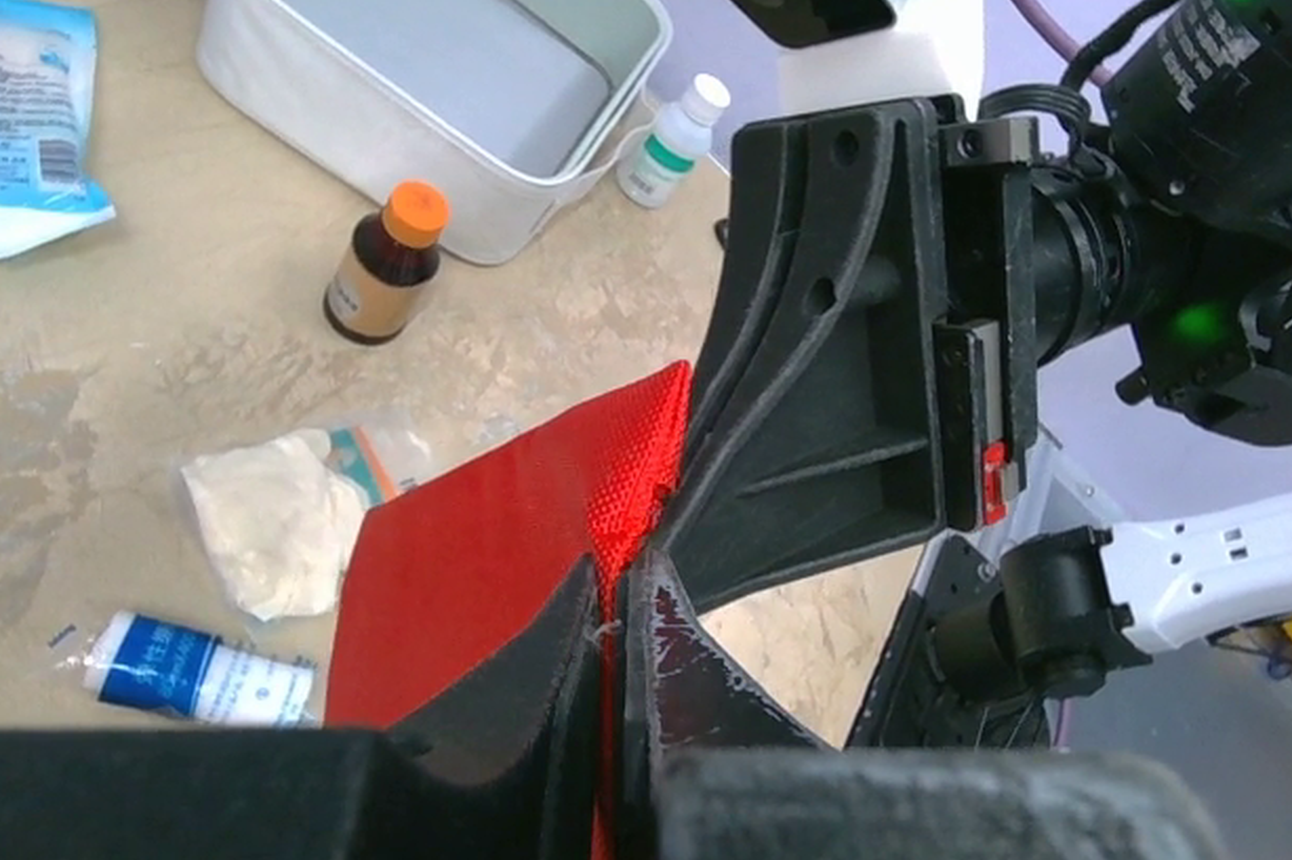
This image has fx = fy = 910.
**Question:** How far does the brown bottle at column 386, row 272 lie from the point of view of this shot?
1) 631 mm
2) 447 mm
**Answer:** 2) 447 mm

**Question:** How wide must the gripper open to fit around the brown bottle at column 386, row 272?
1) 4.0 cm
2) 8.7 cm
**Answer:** 1) 4.0 cm

